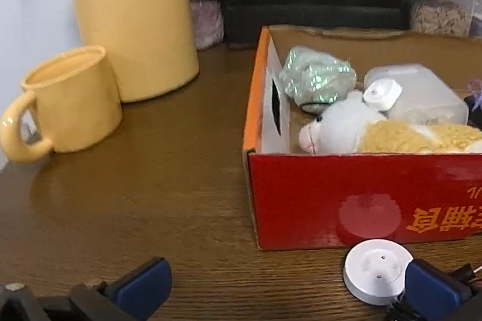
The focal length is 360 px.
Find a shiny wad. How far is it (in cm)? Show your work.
Pixel: (316, 74)
Opposite edges: (304, 110), (327, 53)
Size in pixels = √((327 − 304)² + (110 − 53)²) = 61 px
Actual size ≈ 5.6 cm
Distance = focal length × actual size ÷ size in pixels = 360 × 5.6 ÷ 61 = 33.0 cm
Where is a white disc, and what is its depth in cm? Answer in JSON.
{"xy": [373, 272], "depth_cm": 18.7}
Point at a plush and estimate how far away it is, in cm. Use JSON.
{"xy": [395, 129], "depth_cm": 20.6}
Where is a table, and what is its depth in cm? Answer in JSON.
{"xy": [143, 214], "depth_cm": 24.2}
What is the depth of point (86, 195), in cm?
25.9
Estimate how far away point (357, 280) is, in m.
0.18
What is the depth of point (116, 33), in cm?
33.1
